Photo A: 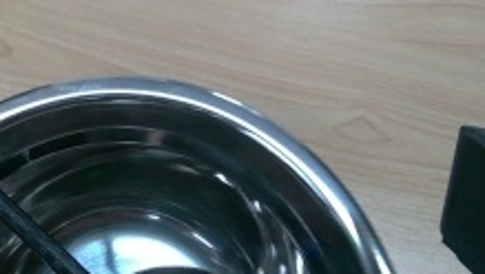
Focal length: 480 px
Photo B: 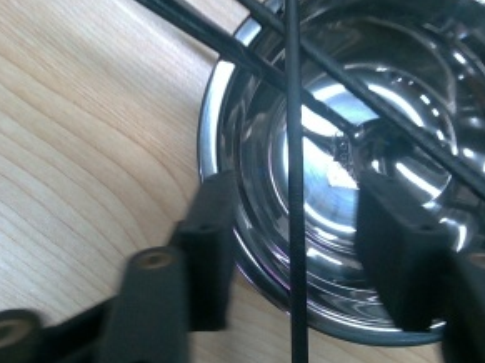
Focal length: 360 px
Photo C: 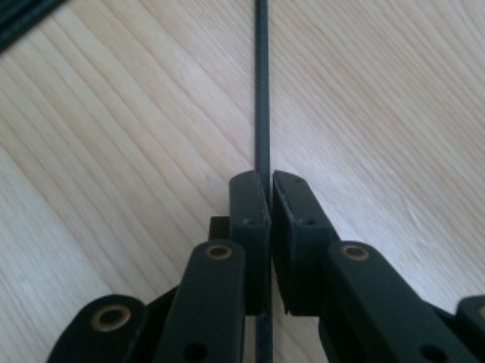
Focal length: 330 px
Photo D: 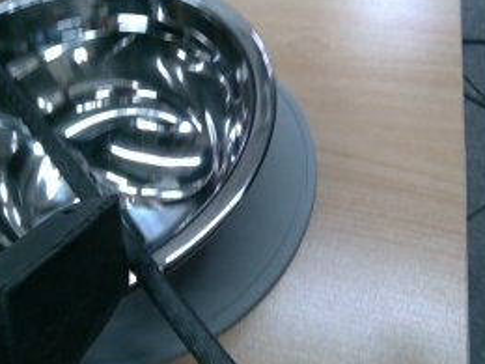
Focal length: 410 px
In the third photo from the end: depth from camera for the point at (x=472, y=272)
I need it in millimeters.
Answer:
63
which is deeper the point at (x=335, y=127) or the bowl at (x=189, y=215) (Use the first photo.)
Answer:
point at (x=335, y=127)
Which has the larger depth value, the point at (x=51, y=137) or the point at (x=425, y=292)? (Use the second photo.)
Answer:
point at (x=51, y=137)
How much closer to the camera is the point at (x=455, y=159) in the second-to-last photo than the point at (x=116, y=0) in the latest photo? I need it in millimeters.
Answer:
55
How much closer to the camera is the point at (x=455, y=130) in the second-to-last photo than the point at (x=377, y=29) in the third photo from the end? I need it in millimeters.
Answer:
27
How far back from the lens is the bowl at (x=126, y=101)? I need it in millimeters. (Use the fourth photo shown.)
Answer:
185
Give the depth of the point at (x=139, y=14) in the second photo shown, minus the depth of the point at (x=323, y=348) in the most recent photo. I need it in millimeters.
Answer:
42
